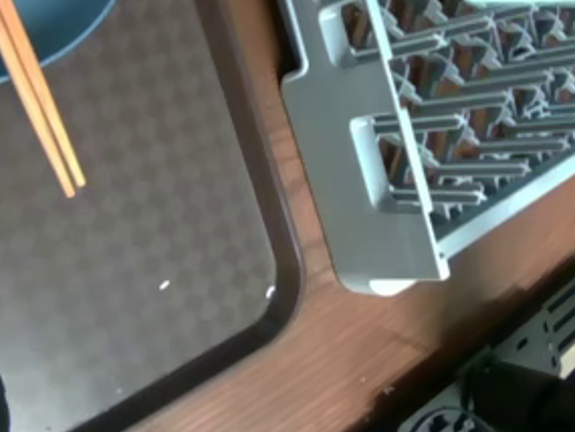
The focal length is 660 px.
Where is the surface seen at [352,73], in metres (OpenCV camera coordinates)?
(0.039, -0.086, 0.391)

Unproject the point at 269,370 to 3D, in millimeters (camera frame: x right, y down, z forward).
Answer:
(-12, 104, 456)

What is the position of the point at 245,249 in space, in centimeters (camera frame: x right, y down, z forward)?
(-2.8, 2.1, 43.7)

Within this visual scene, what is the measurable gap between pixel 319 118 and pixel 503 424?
0.271 meters

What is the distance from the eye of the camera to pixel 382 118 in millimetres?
402

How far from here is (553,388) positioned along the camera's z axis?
475mm

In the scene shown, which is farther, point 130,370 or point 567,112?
point 567,112

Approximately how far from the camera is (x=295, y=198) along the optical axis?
0.462 m

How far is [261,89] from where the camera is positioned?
0.439 metres

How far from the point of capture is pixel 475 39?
0.528 meters

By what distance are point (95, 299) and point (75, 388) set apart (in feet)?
0.163

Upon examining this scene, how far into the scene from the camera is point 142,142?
393 millimetres

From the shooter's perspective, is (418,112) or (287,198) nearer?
(287,198)

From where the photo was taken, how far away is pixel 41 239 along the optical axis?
14.29 inches

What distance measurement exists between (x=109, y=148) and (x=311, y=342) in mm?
199

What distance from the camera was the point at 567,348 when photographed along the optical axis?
624mm

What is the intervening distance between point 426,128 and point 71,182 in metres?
0.239

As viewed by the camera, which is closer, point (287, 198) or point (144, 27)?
point (144, 27)

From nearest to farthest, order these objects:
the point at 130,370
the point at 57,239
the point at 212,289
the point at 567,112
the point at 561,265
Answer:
the point at 57,239
the point at 130,370
the point at 212,289
the point at 567,112
the point at 561,265

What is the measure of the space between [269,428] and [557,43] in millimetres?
432

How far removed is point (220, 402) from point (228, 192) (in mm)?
135

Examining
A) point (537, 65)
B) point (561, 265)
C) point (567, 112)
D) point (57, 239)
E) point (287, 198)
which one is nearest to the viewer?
point (57, 239)

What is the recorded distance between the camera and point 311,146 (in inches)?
17.59
